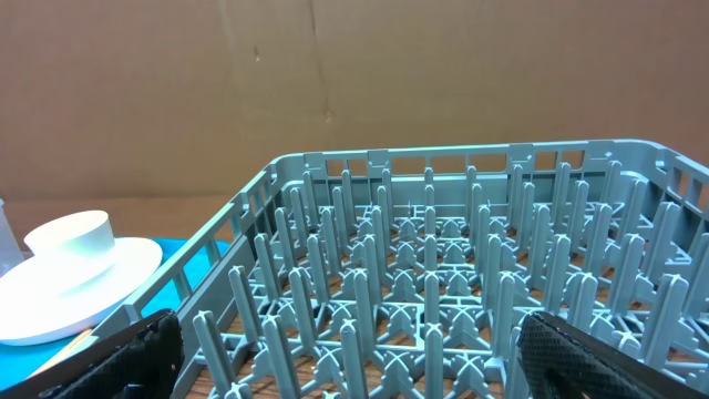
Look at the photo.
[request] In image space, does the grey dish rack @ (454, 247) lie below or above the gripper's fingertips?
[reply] Above
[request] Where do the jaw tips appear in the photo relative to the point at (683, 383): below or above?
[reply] Above
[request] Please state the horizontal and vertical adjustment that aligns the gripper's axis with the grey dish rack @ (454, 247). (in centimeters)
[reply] Right: 11.8 centimeters, down: 15.4 centimeters
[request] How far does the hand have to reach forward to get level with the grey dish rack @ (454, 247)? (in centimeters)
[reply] 28.4 centimeters
